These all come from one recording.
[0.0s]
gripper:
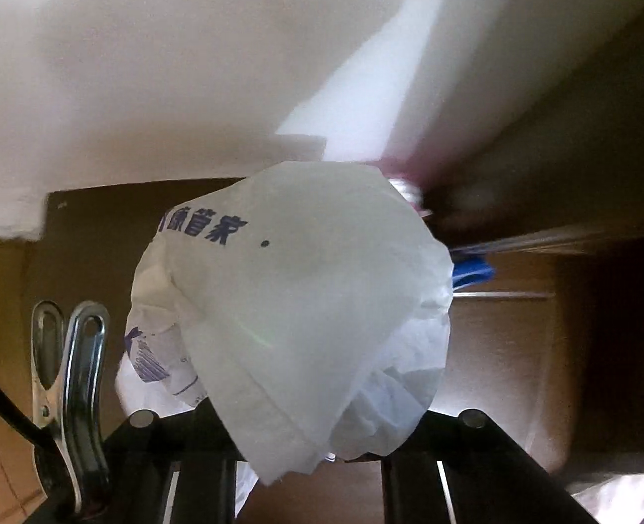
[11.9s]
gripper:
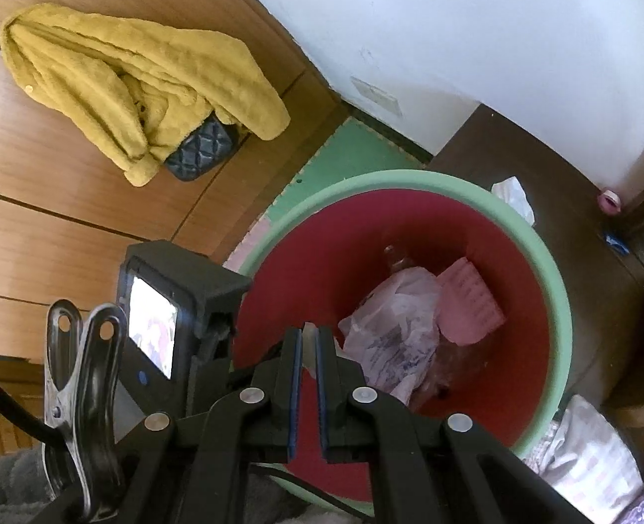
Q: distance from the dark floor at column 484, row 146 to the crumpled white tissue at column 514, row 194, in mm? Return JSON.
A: {"estimate_mm": 106}
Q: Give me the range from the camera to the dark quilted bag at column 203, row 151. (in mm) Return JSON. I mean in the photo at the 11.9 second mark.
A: {"estimate_mm": 753}
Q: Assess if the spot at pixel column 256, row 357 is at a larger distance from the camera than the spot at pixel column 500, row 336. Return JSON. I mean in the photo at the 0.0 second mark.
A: {"estimate": false}
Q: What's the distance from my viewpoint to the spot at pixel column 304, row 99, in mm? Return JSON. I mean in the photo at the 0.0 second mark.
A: {"estimate_mm": 103}
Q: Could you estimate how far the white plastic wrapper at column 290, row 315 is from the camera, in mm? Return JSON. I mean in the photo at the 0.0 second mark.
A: {"estimate_mm": 65}
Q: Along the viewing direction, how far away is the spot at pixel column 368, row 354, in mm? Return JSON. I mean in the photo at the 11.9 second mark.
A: {"estimate_mm": 296}
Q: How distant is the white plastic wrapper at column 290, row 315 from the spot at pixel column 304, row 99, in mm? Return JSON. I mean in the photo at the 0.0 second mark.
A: {"estimate_mm": 81}
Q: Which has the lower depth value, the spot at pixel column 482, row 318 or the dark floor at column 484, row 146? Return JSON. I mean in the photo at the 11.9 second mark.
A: {"estimate": "spot at pixel column 482, row 318"}
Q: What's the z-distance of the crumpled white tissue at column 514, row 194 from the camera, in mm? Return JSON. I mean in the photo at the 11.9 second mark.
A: {"estimate_mm": 349}
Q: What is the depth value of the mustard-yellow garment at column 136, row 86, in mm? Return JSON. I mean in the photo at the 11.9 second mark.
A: {"estimate_mm": 520}
